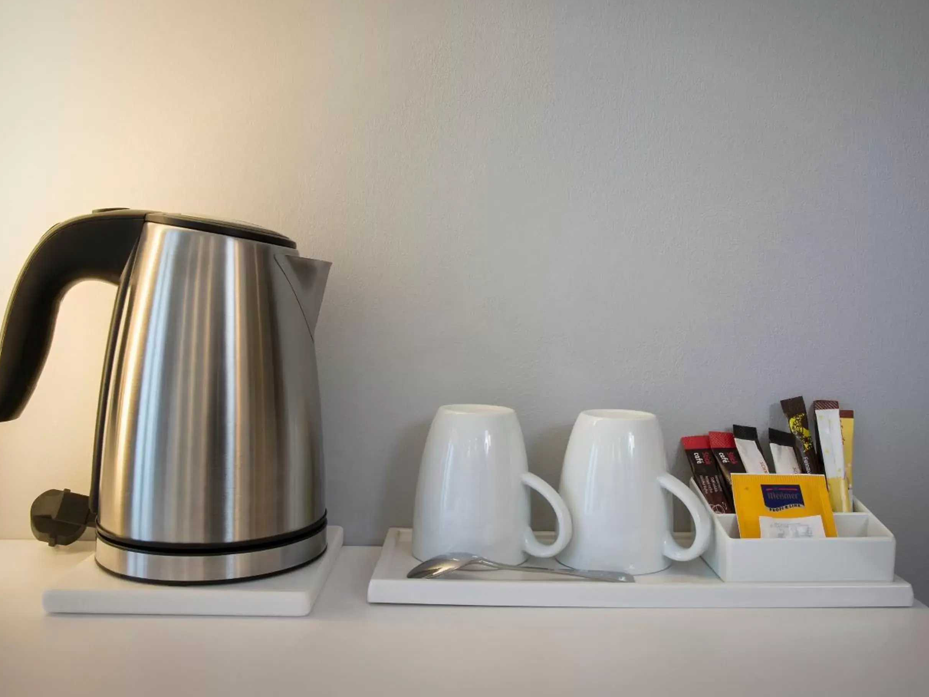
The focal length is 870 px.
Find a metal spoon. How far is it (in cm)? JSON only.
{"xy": [469, 558], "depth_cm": 55.9}
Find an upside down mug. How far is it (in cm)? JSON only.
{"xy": [479, 489], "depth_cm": 56.6}
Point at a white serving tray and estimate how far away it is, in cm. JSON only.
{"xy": [606, 592], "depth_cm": 54.7}
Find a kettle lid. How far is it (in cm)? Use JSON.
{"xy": [223, 228], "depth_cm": 53.6}
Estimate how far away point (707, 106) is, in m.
0.67
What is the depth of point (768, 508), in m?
0.59
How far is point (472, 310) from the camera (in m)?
0.67
